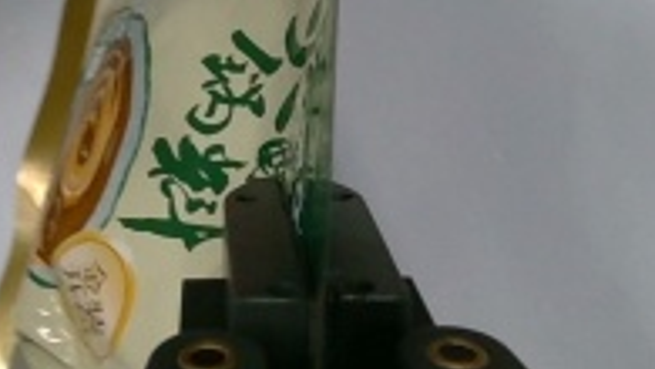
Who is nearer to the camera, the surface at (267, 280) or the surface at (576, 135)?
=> surface at (267, 280)
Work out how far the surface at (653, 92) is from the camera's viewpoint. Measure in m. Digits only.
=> 0.176
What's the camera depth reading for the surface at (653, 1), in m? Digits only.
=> 0.183
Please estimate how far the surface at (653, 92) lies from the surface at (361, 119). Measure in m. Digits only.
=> 0.066
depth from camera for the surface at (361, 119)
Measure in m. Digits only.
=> 0.187
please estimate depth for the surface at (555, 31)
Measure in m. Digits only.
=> 0.185
